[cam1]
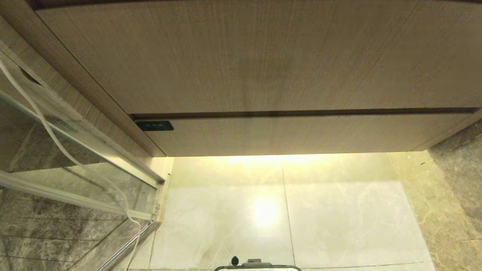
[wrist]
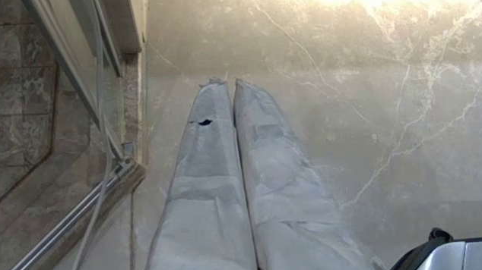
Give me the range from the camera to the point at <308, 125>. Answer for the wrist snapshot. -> 74.0 centimeters or so.
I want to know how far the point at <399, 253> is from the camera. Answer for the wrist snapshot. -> I'd estimate 69.8 centimeters.
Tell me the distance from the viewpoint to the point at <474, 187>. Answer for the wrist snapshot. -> Somewhere near 74.1 centimeters.
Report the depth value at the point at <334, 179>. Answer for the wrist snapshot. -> Roughly 72.0 centimeters from the viewpoint.
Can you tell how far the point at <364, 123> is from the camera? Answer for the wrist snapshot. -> It's about 75.2 centimeters away.
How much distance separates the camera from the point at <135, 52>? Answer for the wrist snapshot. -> The point at <135, 52> sits about 69.6 centimeters away.
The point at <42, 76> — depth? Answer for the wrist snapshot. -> It's about 69.4 centimeters away.
